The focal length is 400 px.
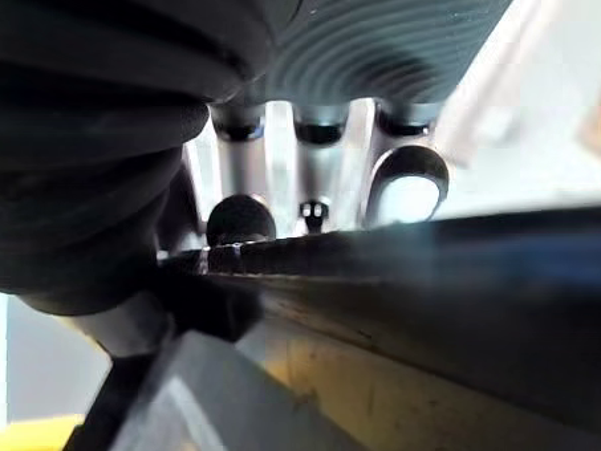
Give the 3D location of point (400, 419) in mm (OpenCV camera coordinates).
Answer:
(10, 20, 40)

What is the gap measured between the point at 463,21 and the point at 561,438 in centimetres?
8.4

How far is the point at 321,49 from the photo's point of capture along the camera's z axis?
93 millimetres

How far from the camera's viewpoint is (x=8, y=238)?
47 mm

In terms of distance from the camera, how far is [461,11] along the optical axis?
88mm

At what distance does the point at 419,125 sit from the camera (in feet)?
0.424

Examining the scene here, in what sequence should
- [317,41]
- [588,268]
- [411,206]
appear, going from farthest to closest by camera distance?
[411,206]
[317,41]
[588,268]

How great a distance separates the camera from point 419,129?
0.137 meters

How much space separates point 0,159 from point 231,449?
0.149ft

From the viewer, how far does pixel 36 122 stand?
0.040m

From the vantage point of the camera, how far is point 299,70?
9.8cm

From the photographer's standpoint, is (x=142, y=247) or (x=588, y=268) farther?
(x=142, y=247)

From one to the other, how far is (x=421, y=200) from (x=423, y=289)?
0.317ft

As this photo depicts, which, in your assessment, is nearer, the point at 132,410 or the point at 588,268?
the point at 588,268

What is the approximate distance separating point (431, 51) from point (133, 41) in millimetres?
72

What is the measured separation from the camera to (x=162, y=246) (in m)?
0.098

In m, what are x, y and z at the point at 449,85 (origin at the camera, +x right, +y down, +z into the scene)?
(0.039, -0.036, 0.115)

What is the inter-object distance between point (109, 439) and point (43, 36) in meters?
0.073

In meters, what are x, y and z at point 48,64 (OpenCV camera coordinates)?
(-0.026, -0.017, 0.040)

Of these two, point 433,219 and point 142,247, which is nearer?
point 433,219

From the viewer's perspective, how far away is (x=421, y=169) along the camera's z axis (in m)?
0.127

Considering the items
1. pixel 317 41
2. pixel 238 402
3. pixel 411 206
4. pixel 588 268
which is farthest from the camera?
pixel 411 206

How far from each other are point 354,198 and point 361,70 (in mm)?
51
